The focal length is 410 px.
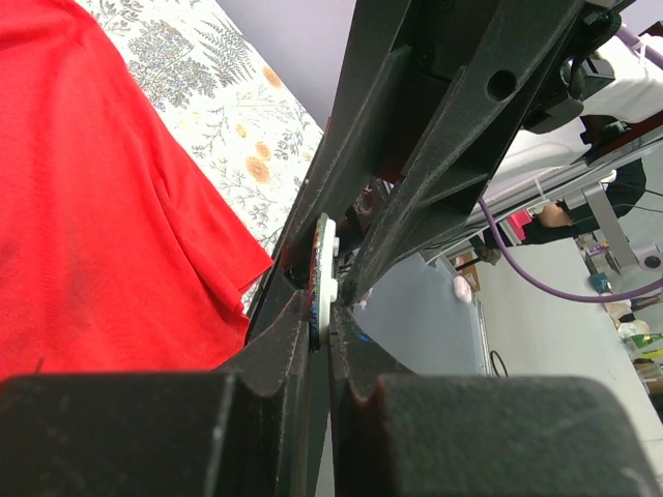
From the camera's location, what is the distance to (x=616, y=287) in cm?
225.7

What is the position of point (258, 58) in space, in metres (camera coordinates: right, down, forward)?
(-0.100, -0.298, 0.621)

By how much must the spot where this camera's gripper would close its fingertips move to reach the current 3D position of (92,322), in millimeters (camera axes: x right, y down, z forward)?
(-152, 29, 118)

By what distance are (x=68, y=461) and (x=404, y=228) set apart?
0.125 m

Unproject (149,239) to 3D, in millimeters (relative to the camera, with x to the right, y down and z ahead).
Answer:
(-141, -10, 329)

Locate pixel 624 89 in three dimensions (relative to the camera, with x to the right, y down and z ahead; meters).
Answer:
(0.246, -0.133, 0.329)

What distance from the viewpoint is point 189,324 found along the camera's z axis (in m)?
0.324

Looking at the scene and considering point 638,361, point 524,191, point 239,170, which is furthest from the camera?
point 638,361

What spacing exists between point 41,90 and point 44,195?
0.095 metres

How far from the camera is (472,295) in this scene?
0.964 m

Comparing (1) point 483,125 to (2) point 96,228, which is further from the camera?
(2) point 96,228

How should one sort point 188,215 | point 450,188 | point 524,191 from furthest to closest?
point 524,191 → point 188,215 → point 450,188

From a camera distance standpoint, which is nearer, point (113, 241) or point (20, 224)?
point (20, 224)

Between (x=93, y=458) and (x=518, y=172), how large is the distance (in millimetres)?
520

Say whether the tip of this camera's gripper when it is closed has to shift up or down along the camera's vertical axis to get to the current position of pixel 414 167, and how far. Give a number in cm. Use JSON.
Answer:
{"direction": "up", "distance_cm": 4.5}

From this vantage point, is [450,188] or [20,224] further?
[20,224]

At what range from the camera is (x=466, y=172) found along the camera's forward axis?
0.516ft

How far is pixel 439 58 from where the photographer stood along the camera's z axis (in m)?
0.150

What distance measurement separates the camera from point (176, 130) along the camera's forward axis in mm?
414

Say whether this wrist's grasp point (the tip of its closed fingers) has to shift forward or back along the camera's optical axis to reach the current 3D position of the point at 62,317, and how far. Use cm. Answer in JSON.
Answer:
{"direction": "forward", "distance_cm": 10.5}

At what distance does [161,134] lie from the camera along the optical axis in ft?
1.225

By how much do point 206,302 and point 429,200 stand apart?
0.815 ft

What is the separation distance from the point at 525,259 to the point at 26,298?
116.34 inches

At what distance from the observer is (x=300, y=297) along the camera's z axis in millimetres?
136

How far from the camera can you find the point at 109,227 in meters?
0.307

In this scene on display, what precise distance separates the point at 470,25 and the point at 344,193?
2.89 inches

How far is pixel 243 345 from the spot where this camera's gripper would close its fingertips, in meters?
0.237
